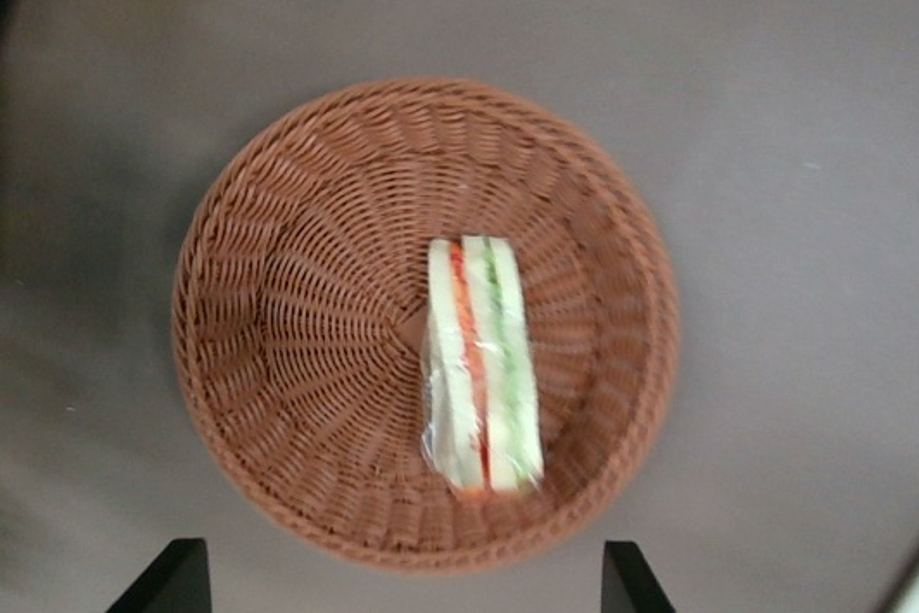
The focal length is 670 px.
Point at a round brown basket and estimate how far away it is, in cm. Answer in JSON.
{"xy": [291, 344], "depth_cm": 43.3}
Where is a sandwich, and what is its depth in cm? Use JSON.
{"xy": [484, 365], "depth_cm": 34.8}
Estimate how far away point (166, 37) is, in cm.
40.9
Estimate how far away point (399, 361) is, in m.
0.427
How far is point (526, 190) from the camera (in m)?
0.403
